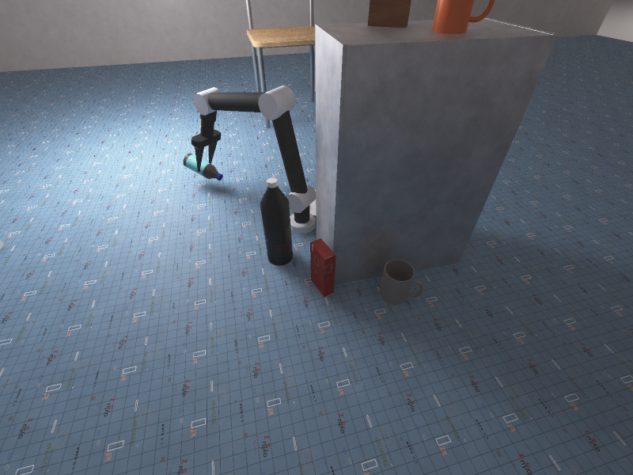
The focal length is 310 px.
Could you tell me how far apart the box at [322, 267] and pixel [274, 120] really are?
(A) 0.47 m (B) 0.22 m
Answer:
A
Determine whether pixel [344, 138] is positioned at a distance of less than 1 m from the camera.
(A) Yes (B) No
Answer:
A
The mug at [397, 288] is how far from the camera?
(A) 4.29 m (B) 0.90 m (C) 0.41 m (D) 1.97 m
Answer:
B
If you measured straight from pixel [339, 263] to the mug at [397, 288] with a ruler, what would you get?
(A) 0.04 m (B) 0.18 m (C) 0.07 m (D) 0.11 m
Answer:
B
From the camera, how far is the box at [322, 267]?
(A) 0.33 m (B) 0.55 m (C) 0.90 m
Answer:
C
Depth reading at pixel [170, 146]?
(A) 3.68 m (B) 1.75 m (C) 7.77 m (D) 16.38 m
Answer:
B
